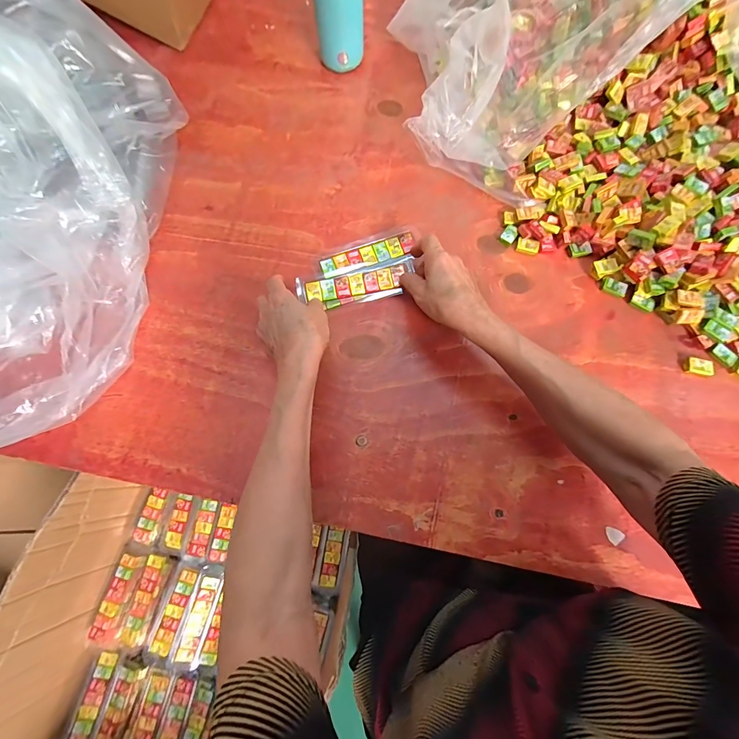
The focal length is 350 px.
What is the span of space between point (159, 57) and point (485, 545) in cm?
78.7

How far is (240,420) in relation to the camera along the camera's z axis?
1.243 feet

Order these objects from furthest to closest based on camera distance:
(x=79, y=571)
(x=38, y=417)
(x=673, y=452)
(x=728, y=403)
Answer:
1. (x=79, y=571)
2. (x=728, y=403)
3. (x=38, y=417)
4. (x=673, y=452)

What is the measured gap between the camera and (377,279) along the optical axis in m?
0.408

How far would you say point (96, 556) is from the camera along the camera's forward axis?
525 mm

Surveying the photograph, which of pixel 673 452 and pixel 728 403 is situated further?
pixel 728 403

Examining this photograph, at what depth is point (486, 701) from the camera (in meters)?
0.255

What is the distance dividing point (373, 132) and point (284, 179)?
143mm

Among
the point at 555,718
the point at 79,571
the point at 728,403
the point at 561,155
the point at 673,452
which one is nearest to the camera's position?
the point at 555,718

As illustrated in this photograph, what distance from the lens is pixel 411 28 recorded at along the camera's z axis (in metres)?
0.474

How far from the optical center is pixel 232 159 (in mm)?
472

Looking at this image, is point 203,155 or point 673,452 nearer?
point 673,452

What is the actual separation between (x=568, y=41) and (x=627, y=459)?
1.713 feet

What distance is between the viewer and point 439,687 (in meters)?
0.279

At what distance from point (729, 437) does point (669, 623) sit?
256 mm

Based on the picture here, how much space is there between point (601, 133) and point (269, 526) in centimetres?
59.5

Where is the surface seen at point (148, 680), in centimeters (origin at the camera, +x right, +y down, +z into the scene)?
(-35.3, 49.6, 55.4)

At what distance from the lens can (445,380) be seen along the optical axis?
1.293 feet

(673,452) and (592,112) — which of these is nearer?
(673,452)

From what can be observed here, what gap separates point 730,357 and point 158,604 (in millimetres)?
860

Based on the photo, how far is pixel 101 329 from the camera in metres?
0.397

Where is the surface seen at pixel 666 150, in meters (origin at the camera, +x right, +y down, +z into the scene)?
(0.373, -0.275, 0.436)

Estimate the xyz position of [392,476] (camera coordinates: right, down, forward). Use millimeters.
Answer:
(24, 113, 368)
